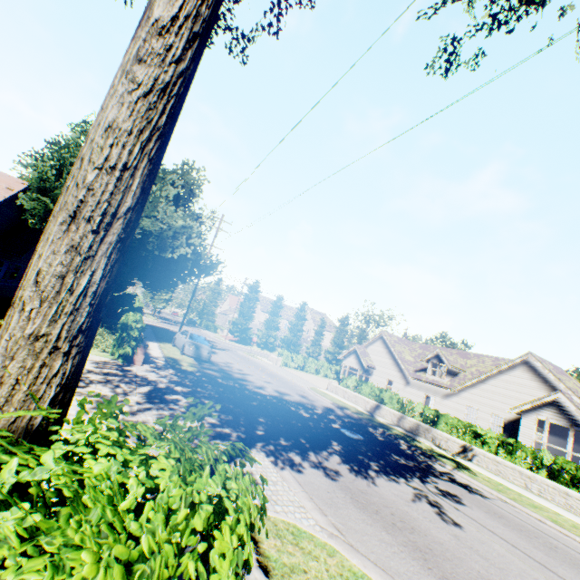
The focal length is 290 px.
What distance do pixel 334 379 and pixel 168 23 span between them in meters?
42.2

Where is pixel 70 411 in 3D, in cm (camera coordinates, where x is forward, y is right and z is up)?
(677, -513, -284)

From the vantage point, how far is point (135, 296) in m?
29.5

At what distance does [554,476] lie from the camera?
42.7 feet

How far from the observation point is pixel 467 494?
9797 millimetres

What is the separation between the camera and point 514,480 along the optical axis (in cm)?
1302

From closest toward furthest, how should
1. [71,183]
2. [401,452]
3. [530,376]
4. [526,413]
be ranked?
[71,183]
[401,452]
[526,413]
[530,376]

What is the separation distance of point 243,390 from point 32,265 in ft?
46.0

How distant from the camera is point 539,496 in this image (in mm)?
12117

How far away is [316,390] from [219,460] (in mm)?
22181

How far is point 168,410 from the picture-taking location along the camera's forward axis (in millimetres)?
8672

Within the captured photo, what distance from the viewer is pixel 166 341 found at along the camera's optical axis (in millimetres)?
24078

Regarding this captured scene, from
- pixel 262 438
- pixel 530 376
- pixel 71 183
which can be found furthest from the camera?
pixel 530 376

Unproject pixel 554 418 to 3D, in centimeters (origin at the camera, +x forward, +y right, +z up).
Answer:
(1923, 1752, -851)

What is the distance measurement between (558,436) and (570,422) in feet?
39.3

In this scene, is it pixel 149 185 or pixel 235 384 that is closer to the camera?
pixel 149 185

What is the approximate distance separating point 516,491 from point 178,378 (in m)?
14.7

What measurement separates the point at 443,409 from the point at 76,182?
103ft

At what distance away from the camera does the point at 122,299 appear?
2761 centimetres

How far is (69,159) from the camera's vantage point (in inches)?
695

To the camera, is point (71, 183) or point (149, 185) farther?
point (149, 185)

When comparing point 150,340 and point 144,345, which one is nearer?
point 144,345

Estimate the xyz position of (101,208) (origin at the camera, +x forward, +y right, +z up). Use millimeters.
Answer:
(2076, -1346, 581)
